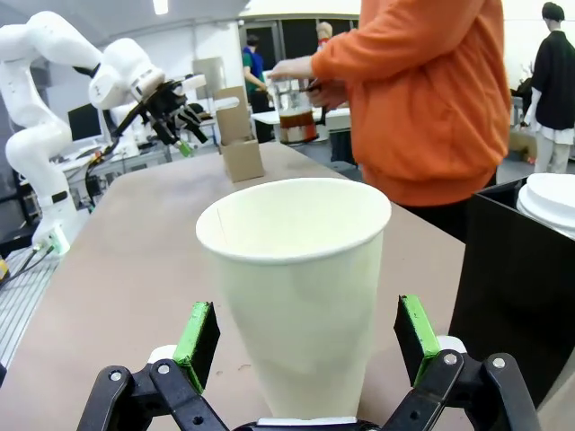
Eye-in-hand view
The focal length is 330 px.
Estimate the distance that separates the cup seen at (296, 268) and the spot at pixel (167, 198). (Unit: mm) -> 683 millimeters.
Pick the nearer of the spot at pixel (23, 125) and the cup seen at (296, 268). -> The cup seen at (296, 268).
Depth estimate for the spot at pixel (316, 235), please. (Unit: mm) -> 184 millimeters.
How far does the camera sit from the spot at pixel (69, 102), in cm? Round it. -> 493 centimeters.
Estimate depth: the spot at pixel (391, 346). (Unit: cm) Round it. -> 26 centimeters.
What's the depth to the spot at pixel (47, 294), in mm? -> 400 millimeters.
